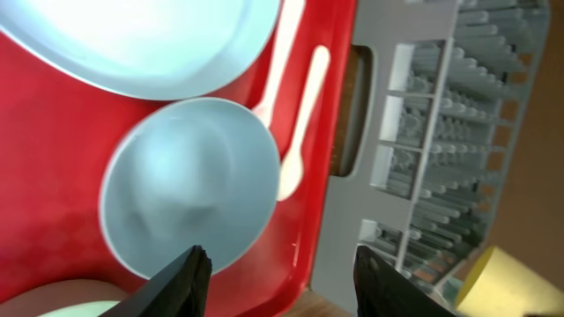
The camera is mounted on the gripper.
1. Left or right of the claw is the pale blue-white bowl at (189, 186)?
Left
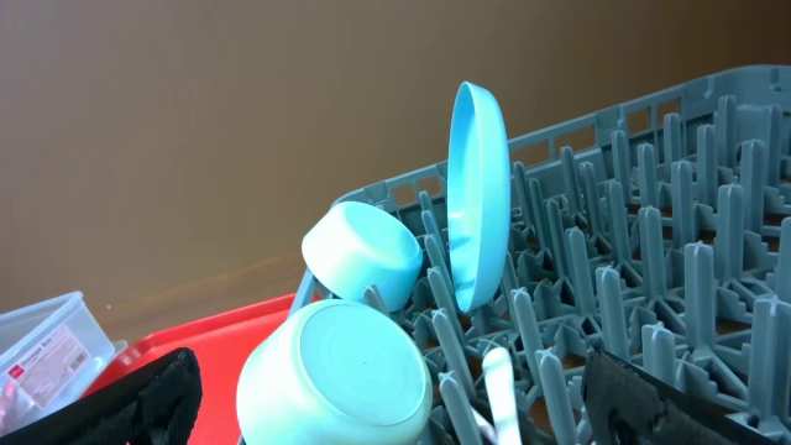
2. Left or right of the claw is the plate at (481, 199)?
Right
